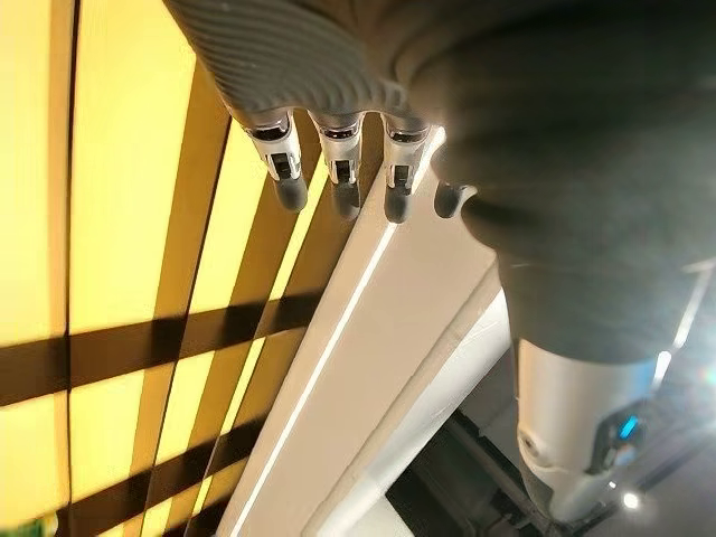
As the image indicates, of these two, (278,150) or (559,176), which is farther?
(278,150)

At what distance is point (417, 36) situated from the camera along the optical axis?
5.1 cm

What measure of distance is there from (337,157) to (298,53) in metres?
0.084

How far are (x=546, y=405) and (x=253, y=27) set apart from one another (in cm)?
9.3

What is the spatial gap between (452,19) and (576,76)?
1.8 centimetres

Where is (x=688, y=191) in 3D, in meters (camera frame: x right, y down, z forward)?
(0.043, -0.013, 0.046)

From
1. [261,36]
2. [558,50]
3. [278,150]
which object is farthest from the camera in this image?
[278,150]

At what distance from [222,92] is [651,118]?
9.0 cm

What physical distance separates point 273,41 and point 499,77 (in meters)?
0.046

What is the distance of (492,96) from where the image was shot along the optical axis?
4.8 centimetres

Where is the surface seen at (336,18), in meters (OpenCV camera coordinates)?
(-0.005, -0.047, 0.061)

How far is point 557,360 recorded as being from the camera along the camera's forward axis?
0.209ft

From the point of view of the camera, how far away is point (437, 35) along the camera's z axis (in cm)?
5.0

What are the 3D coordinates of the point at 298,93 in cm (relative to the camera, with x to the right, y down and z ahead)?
(-1.6, -4.6, 8.3)

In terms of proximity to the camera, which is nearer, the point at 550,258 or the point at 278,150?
the point at 550,258

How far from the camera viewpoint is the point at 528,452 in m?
0.084

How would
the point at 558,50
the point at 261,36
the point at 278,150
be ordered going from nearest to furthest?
the point at 558,50 → the point at 261,36 → the point at 278,150

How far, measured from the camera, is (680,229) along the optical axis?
0.049 m

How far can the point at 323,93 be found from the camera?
0.081m

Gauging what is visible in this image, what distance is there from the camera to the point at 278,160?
13.7 centimetres

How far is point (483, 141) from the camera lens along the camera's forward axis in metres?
0.052
